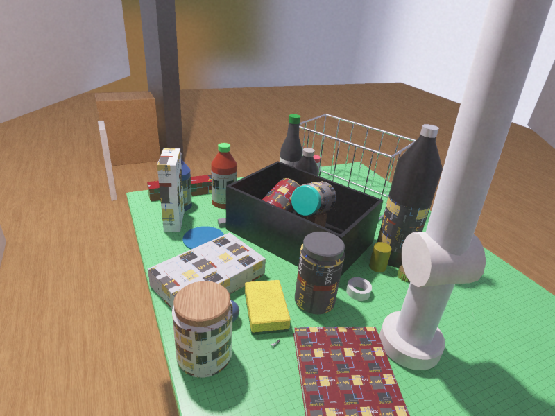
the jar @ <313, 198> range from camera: 818 millimeters
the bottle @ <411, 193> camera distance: 758 millimeters
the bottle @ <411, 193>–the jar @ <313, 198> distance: 197 millimeters
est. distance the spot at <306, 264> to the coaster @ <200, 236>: 327 millimeters
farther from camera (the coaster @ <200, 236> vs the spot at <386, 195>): The spot at <386, 195>
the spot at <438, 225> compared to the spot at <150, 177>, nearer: The spot at <438, 225>
